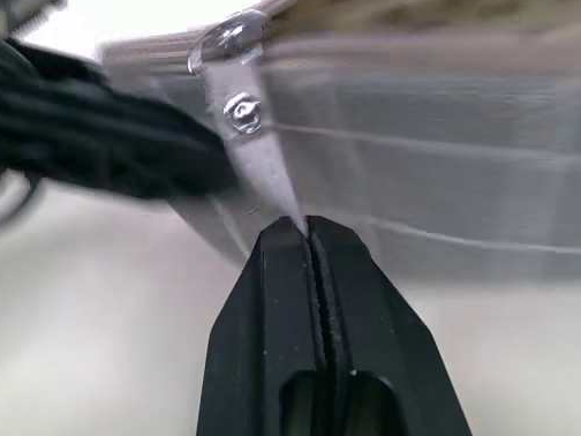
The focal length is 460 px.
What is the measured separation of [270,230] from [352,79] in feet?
0.116

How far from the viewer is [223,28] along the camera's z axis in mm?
88

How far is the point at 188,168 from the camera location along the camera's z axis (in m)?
0.109

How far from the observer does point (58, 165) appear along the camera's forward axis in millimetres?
116

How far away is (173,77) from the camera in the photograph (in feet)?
0.324

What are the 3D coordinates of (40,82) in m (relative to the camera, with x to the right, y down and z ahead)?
(-0.062, -0.034, 0.106)

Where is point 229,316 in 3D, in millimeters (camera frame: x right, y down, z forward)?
(-9, 14, 66)

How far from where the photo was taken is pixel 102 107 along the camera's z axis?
10.9cm

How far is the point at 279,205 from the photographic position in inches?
3.80

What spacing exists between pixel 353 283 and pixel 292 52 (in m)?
0.048

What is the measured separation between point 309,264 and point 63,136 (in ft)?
0.247

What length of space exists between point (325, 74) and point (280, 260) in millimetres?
41

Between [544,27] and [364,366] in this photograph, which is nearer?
[364,366]

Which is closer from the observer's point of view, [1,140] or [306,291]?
[306,291]

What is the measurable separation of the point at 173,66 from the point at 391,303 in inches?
2.61

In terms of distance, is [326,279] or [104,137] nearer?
[326,279]

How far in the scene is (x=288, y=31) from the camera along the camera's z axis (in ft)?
0.298

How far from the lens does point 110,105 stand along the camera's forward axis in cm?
11.0

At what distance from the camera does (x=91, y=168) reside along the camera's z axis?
117 millimetres

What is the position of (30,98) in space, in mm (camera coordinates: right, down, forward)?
(-64, -29, 105)

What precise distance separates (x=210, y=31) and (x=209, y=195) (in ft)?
0.137
